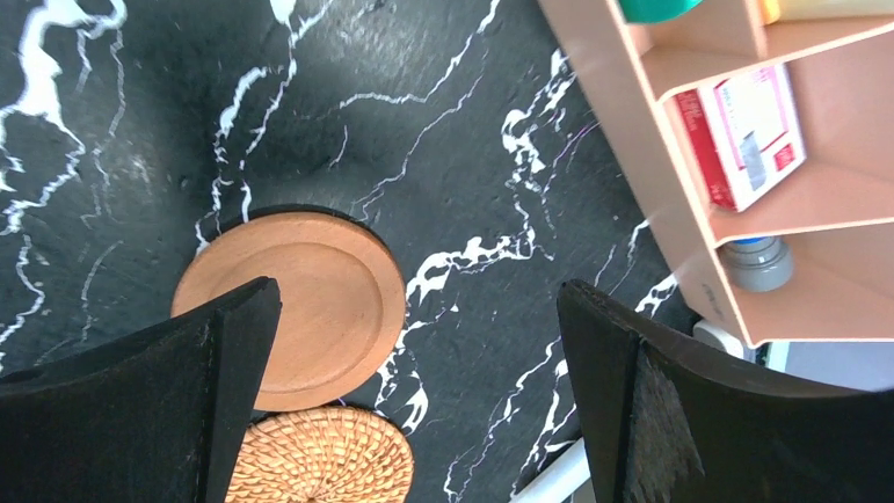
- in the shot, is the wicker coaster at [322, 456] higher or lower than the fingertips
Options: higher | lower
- lower
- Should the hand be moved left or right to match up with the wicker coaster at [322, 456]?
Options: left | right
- left
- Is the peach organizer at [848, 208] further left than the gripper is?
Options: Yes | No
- No
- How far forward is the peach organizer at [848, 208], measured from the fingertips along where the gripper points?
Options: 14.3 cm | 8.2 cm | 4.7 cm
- 4.7 cm
